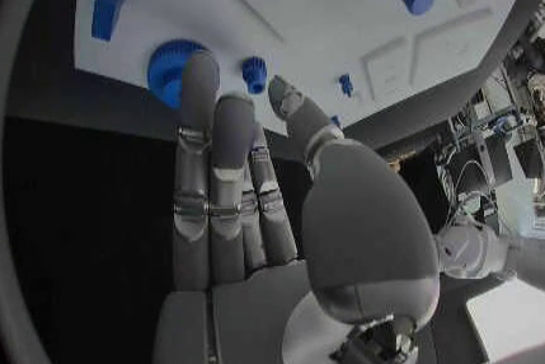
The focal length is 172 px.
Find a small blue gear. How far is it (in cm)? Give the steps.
Position in the image: (253, 74)
Opposite edges: (250, 57), (259, 92)
Size in pixels = √((259 − 250)² + (92 − 57)²) = 36 px
Real size ≈ 2.6 cm
Depth = focal length × real size / size in pixels = 172 × 2.6 / 36 = 12.4 cm
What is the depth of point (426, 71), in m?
0.199
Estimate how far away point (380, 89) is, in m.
0.217
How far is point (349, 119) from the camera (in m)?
0.309
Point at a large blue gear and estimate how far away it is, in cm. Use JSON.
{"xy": [166, 71], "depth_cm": 10.1}
